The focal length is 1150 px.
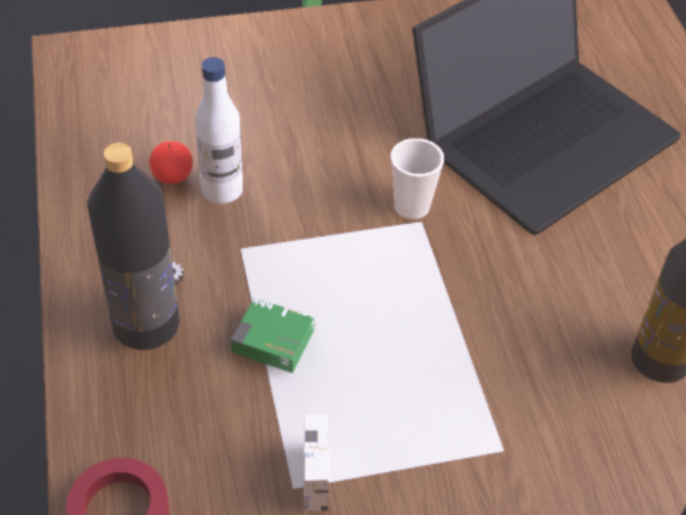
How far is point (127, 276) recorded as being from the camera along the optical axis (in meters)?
1.350

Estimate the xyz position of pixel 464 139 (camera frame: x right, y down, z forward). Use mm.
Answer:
(180, -176, 1713)

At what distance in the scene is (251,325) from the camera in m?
1.457

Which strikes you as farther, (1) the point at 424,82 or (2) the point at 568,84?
(2) the point at 568,84

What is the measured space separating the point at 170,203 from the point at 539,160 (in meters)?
0.541

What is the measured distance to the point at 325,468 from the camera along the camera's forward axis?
128.2 centimetres

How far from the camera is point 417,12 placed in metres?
1.926

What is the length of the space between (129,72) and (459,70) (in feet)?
1.728

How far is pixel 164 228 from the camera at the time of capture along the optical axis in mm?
1338

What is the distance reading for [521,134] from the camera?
67.83 inches

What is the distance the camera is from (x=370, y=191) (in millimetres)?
1656

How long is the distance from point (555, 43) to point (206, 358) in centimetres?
75.5

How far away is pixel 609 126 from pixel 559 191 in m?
0.166

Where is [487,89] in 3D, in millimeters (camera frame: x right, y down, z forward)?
(216, -252, 1726)

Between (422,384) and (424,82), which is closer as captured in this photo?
(422,384)

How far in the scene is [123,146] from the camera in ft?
4.139
